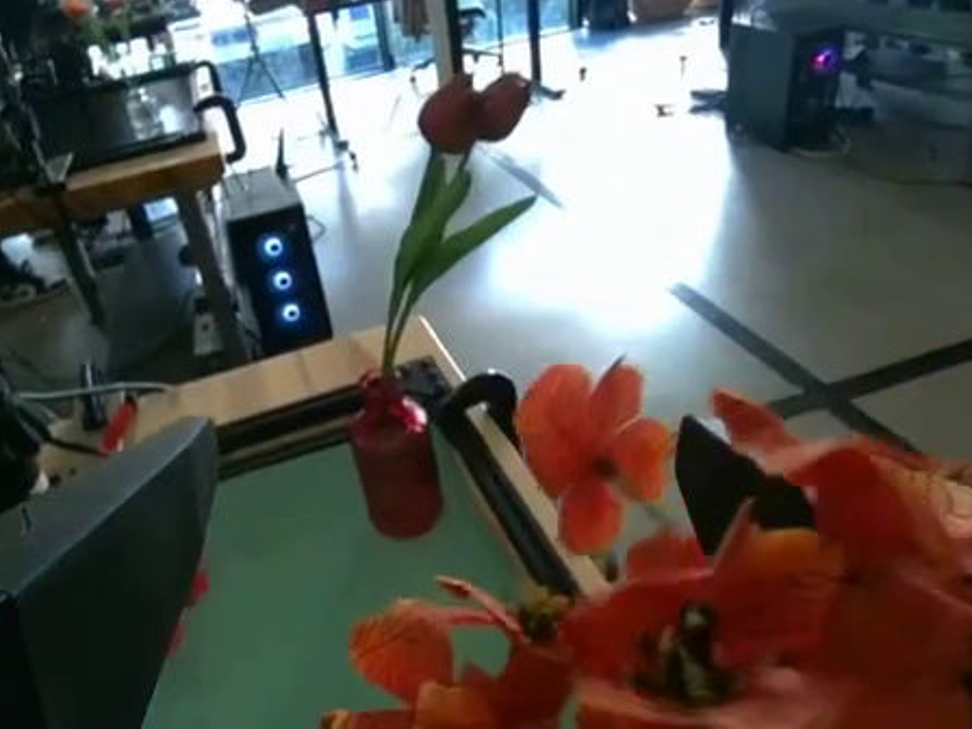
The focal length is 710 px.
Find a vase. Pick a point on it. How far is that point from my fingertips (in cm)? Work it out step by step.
Where the fingertips would meet: at (466, 452), depth ≈ 10.9 cm
Vase: at (389, 428), depth ≈ 49.2 cm
Forward = object depth - fingertip depth = 49.2 - 10.9 = 38.3 cm
Right of the fingertips ≈ -1.6 cm
Down from the fingertips ≈ 4.8 cm
Distance = √(forward² + right² + down²) = √(38.3² + (-1.6)² + 4.8²) = 38.6 cm
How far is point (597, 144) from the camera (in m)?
3.502
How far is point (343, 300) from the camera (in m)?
2.533
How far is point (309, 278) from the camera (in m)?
2.232
